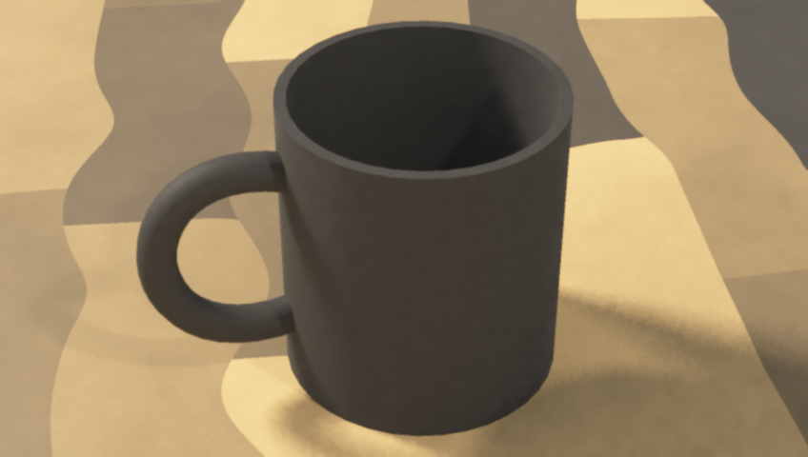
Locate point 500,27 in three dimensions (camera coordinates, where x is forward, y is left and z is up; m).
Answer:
(0.556, -0.035, 0.073)

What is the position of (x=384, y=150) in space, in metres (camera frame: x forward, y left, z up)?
(0.417, 0.005, 0.021)

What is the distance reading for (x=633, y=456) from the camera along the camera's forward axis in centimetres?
38.2

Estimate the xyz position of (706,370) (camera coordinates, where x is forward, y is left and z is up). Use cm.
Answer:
(40.7, -8.0, -3.8)

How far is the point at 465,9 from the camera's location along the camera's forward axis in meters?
0.566

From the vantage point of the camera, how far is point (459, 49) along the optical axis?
39.8 cm

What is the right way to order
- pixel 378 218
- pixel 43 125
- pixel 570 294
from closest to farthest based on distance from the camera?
pixel 378 218
pixel 570 294
pixel 43 125

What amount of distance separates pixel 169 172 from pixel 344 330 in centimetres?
13.0

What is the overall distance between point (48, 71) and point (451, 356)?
22.4cm

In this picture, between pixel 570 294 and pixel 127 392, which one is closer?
pixel 127 392

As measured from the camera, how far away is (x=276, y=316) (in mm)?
390

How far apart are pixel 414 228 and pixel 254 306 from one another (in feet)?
0.203

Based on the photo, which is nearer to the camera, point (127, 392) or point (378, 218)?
point (378, 218)

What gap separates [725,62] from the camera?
0.536 meters

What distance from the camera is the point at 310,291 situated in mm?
376

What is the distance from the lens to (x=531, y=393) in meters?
0.397

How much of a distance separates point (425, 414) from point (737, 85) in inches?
7.93

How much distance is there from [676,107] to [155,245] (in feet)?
0.706

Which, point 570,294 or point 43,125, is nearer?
point 570,294

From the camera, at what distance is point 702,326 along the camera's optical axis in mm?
422

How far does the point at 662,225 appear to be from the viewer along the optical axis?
0.459m

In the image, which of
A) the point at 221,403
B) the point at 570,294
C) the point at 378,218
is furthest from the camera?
the point at 570,294

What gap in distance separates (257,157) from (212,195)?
0.55 inches
